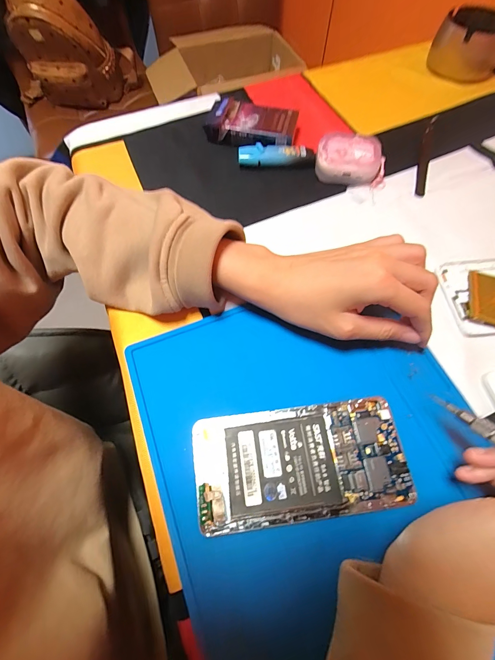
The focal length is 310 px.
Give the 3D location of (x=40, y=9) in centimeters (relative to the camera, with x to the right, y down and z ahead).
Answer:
(-46.7, -72.5, 69.2)

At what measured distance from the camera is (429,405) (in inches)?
8.95

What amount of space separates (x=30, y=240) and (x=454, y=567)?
34.0 cm

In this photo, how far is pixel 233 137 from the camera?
0.351 metres

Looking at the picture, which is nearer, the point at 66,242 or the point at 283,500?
the point at 283,500

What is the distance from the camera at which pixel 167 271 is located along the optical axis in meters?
0.227

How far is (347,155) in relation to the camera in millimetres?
313

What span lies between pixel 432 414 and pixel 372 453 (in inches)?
2.24

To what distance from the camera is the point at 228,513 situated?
0.644ft

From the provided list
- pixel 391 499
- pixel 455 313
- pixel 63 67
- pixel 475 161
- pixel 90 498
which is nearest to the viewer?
pixel 391 499

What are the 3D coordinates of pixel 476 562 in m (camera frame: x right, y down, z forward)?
(0.096, 0.098, 0.129)

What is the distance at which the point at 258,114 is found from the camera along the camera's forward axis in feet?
1.174

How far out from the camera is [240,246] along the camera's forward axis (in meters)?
0.244

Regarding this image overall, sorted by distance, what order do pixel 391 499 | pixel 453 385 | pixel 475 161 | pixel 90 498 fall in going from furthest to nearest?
pixel 475 161 → pixel 90 498 → pixel 453 385 → pixel 391 499

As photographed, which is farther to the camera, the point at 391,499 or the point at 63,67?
the point at 63,67

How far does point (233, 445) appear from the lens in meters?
0.214

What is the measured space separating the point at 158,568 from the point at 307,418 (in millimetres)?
310

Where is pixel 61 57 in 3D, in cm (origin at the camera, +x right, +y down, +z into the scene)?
(-47.4, -69.7, 78.3)

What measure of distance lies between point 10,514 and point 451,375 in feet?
1.202

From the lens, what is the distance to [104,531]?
0.319 m

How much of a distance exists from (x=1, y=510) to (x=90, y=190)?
265 mm

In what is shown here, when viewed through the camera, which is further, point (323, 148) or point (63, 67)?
point (63, 67)

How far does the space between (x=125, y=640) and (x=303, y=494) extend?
236 mm
